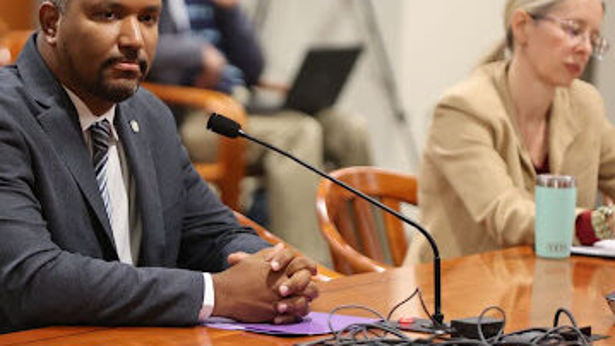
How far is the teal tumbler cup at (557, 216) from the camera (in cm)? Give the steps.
Edge pixels: (555, 174), (554, 258)
Actual size ≈ 16.2 cm
Apparent size = √((555 - 554)² + (258 - 174)²) = 84 px
Focal length ≈ 2680 px
Distance = focal length × actual size / apparent size = 2680 × 16.2 / 84 = 516.9 cm
